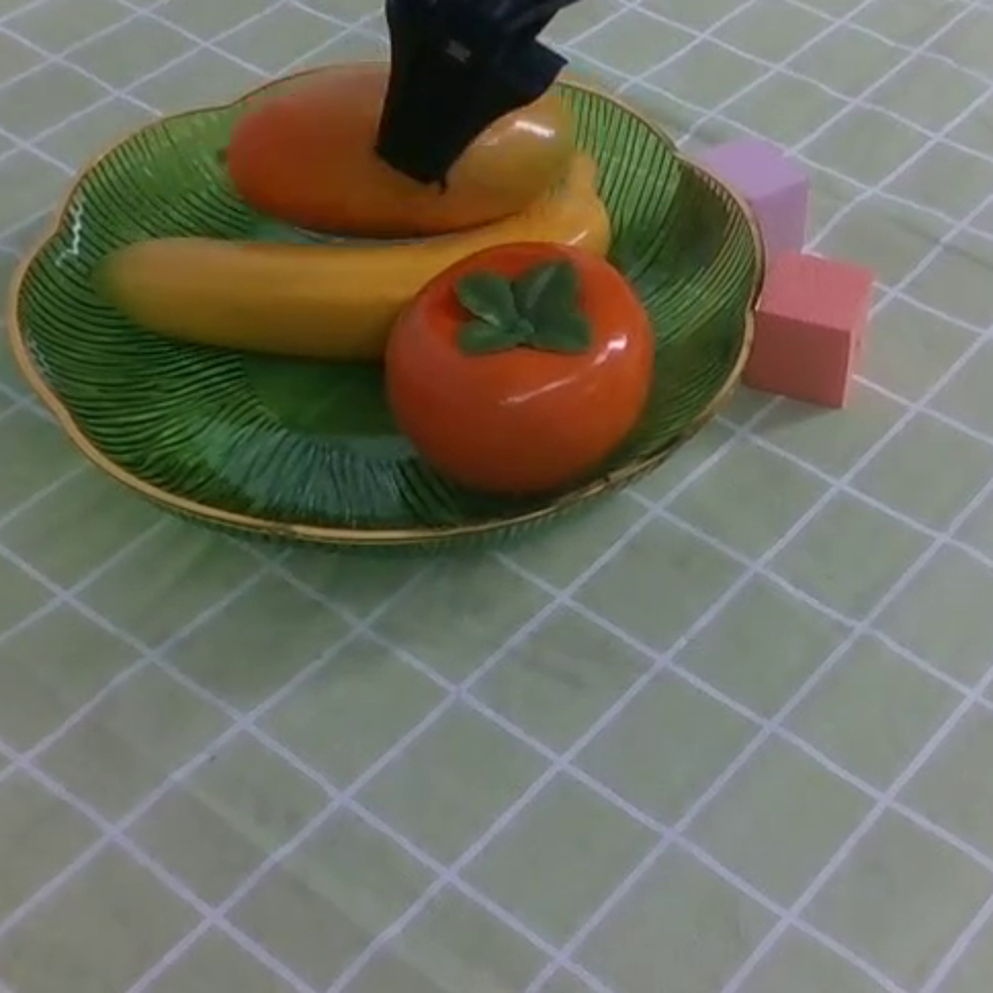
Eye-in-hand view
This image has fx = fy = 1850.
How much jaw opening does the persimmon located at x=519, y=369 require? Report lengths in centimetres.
8.8 centimeters.
